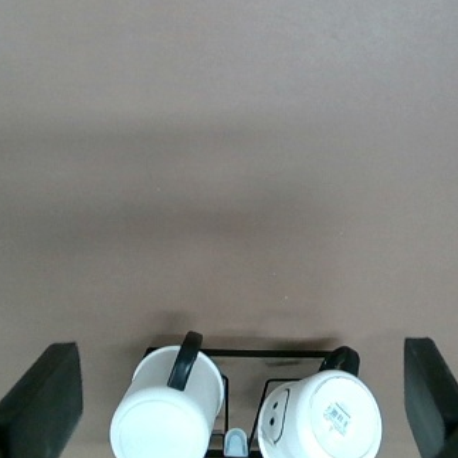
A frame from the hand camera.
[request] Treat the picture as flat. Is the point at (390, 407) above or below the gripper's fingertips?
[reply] below
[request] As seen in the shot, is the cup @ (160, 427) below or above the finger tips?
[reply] below
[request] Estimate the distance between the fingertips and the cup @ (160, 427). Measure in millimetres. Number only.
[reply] 383
